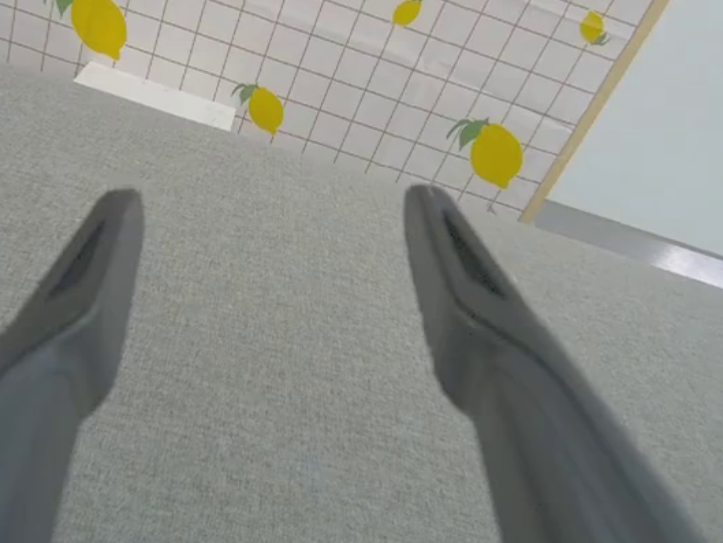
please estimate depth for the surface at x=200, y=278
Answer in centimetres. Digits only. 28.7
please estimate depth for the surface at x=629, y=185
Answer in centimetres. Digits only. 124.4
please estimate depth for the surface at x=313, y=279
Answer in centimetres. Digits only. 31.8
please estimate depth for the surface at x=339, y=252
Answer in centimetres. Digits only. 34.4
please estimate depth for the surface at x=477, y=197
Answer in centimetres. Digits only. 103.2
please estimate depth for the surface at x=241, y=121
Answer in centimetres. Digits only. 93.0
